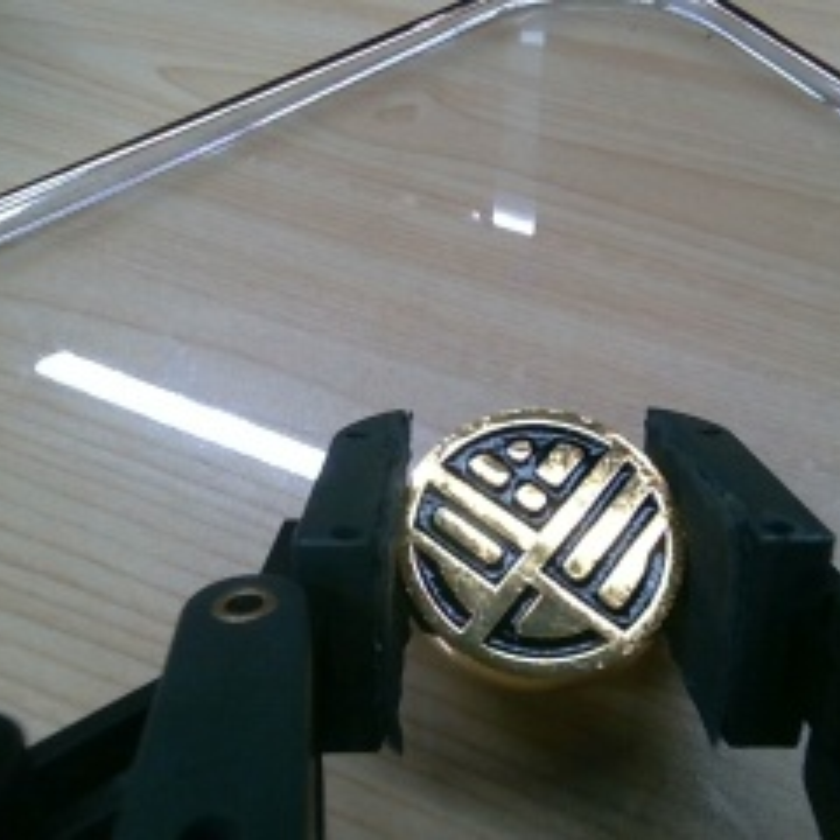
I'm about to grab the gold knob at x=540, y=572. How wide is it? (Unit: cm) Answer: 2.9 centimeters
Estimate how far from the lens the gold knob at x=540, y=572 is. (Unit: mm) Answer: 79 millimeters
